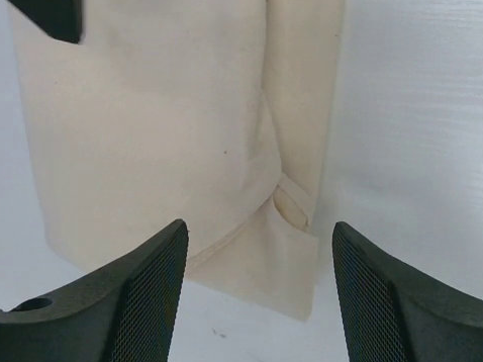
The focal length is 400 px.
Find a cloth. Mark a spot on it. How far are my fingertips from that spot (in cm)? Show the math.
Where the fingertips would meet: at (259, 231), depth ≈ 14.9 cm
Cloth: at (153, 125), depth ≈ 24.5 cm
Forward = object depth − fingertip depth = 24.5 − 14.9 = 9.6 cm
Right of the fingertips ≈ -6.7 cm
Down from the fingertips ≈ -5.2 cm
Total distance = √(forward² + right² + down²) = √(9.6² + (-6.7)² + (-5.2)²) = 12.8 cm
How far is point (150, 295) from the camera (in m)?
0.10
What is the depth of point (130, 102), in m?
0.25
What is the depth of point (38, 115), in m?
0.28
